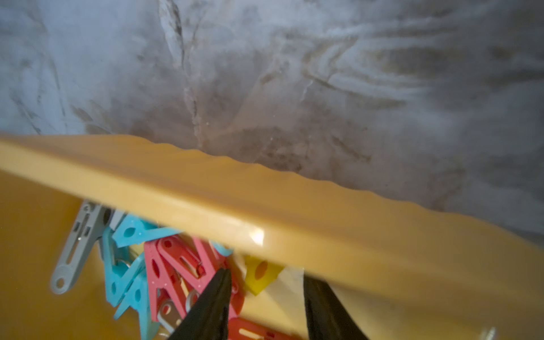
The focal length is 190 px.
In camera coordinates, the yellow clothespin at <260, 274> has a depth of 9.2 centimeters.
Seen from the camera, the spot at <133, 44> lies at a depth of 9.7 centimeters.
From the lens, the spot at <131, 324> is about 13.7 centimeters away.
Measured point to point, the spot at <470, 13> and the yellow clothespin at <260, 274> are 12.4 centimeters apart.
The spot at <102, 119> has a depth from the camera of 11.3 centimeters.
The actual distance between the spot at <102, 119> and the spot at <133, 44> is close to 4.6 centimeters.
From the camera's viewpoint, the closer of the spot at <470, 13> and the spot at <380, 302> is the spot at <470, 13>.
The estimated depth of the spot at <421, 314> from the camera is 9.0 centimeters.
